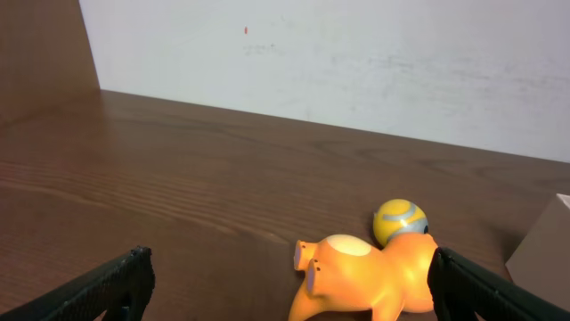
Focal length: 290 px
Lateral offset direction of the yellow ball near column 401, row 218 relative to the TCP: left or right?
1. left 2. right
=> 2.
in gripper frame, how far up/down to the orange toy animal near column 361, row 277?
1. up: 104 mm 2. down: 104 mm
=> 2.
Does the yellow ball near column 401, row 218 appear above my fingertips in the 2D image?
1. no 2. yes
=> 2.
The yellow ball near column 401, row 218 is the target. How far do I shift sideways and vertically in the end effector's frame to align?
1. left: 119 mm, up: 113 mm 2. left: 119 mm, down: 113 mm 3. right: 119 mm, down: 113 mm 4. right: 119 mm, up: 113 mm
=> 3.
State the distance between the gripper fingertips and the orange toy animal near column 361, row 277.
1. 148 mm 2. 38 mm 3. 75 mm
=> 1.
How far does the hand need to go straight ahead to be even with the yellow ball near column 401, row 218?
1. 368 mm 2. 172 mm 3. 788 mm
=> 2.
